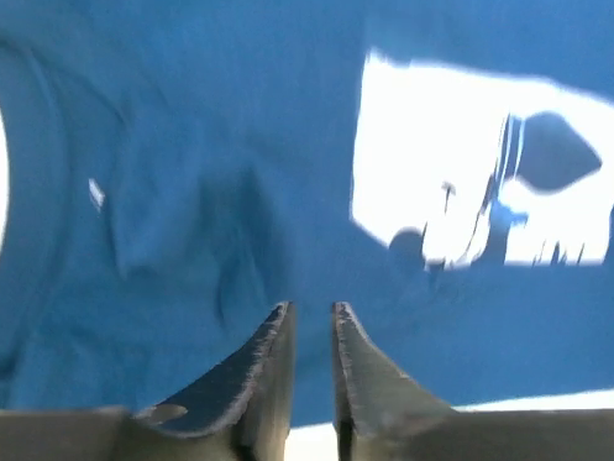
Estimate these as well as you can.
- what depth is pixel 397,4 at
(Unit: inches)
- Roughly 10.2 inches from the viewpoint.
- Judge whether pixel 454,56 lies more than 20 inches away from the camera. Reply YES or NO.
- NO
- How far off is pixel 208,193 from pixel 347,33, in inches?
- About 4.4 inches, straight-line.
- What's the distance to pixel 446,127 from the camera position, in inches?
- It's 10.7 inches away.
- What's the depth of pixel 347,33 in this frame, in inches?
- Maybe 10.0 inches.
- Give me the range from the camera to pixel 272,171. (Unit: inches)
- Estimated at 9.8 inches.
- Work out how far pixel 253,3 is from the camera's viewpoint. (Unit: inches)
- About 9.5 inches.
- I'd like to know the distance between pixel 446,127 and pixel 272,171. (Unit: inches)
- About 4.1 inches, straight-line.
